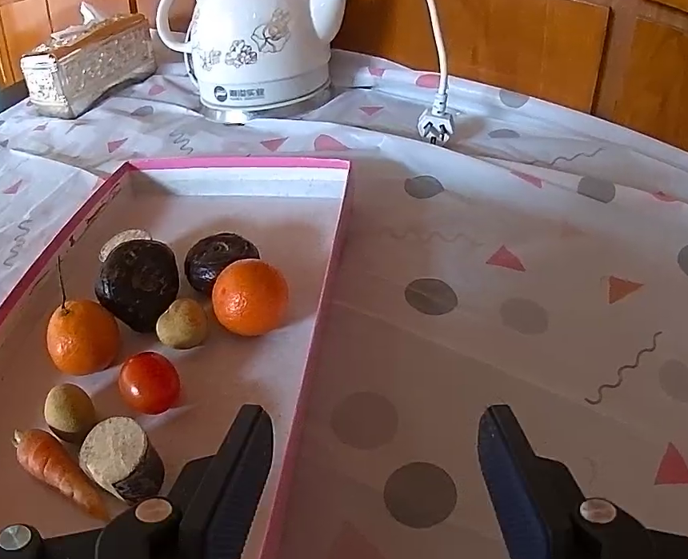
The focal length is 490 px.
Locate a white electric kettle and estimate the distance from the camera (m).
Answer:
(262, 37), 0.426 m

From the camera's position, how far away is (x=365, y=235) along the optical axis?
322 mm

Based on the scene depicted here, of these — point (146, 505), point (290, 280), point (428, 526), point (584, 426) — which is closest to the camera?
point (146, 505)

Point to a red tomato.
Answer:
(150,381)

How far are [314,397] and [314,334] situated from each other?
3.2cm

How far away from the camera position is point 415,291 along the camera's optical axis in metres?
0.28

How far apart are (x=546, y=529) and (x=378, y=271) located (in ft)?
0.76

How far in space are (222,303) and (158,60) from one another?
58.3 cm

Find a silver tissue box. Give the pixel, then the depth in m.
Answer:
(88, 66), 0.542 m

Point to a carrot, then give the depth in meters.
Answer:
[57,470], 0.177 meters

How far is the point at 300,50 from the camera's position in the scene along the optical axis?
1.475 ft

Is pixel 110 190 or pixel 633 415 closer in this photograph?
pixel 633 415

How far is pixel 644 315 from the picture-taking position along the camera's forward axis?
0.27m

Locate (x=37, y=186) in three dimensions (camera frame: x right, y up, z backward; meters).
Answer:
(-0.302, 0.091, -0.410)

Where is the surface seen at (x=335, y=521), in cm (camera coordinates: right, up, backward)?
(-0.4, -9.7, -18.2)

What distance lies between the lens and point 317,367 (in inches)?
9.43

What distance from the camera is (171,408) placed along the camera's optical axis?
221mm

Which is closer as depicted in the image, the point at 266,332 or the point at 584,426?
the point at 584,426

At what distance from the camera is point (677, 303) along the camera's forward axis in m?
0.28

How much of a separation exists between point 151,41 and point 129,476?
0.65 m

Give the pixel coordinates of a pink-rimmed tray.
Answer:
(330, 286)

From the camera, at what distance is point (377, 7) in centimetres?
50.1
